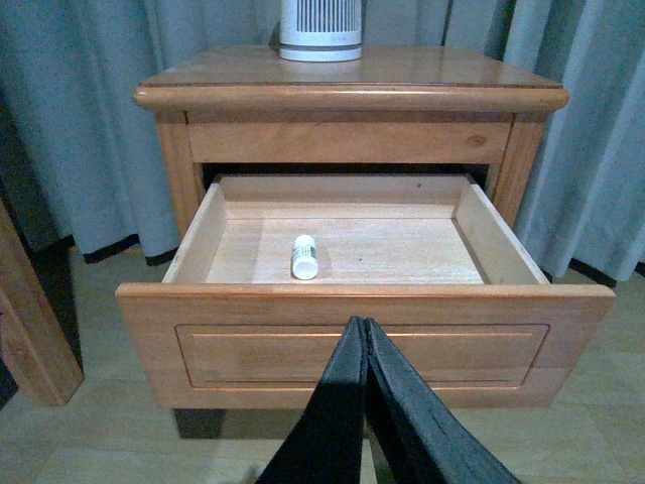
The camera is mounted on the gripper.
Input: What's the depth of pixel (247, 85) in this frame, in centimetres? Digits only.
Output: 44.3
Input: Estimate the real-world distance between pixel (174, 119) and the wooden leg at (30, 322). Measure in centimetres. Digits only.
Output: 38.4
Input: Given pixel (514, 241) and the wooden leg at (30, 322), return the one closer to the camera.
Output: pixel (514, 241)
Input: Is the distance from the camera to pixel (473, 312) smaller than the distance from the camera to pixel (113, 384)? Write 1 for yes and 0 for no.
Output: 1
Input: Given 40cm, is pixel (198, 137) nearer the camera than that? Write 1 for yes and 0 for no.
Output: 0
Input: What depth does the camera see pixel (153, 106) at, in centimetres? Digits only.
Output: 44.4
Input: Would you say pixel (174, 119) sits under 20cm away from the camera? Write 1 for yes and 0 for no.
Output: 0
